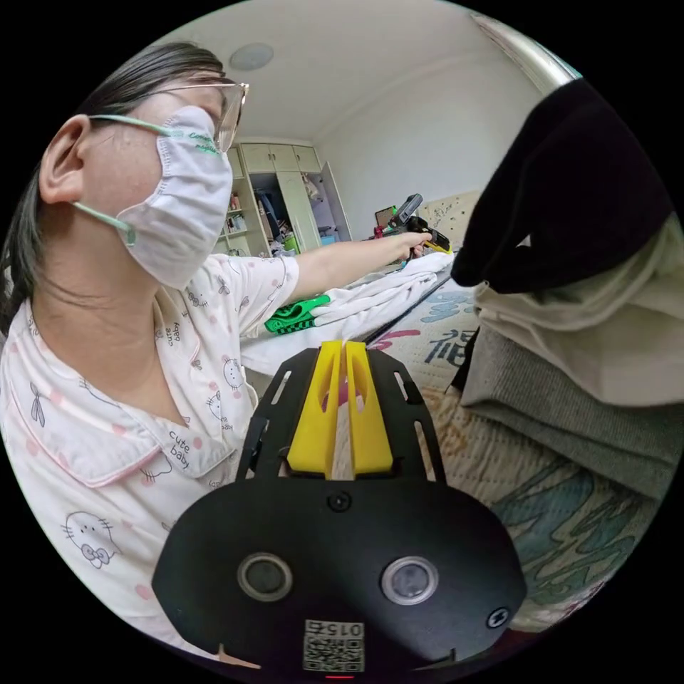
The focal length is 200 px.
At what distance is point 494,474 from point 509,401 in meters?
0.057

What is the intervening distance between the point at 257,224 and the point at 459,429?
3.403m

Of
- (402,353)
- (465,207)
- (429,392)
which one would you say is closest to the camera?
(429,392)

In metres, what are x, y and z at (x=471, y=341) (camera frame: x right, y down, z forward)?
(0.125, -0.006, 0.174)

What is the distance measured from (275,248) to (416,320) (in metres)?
3.119

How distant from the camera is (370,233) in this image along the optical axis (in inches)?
114.50

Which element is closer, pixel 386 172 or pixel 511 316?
pixel 511 316

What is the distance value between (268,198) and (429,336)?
11.815 ft

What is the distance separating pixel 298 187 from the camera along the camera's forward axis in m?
2.727

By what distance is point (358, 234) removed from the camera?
3.068 metres

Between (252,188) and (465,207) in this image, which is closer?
(465,207)

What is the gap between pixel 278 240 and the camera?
9.399 feet

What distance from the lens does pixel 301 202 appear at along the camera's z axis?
2.816 m

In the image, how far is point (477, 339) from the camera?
15.5cm

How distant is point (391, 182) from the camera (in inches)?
89.64

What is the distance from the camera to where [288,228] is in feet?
9.543

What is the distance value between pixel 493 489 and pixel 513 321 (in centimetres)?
11.3

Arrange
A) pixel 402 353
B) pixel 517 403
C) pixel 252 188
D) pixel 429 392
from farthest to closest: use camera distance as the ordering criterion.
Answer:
pixel 252 188 > pixel 402 353 > pixel 429 392 > pixel 517 403

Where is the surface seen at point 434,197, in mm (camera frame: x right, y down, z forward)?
(1190, -1940, 2012)

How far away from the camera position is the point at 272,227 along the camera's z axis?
274.6 centimetres

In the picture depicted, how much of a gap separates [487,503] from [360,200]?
11.887 feet

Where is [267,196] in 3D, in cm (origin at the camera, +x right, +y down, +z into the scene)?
(-121.0, -245.1, 260.4)

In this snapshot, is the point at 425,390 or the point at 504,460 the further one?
the point at 425,390
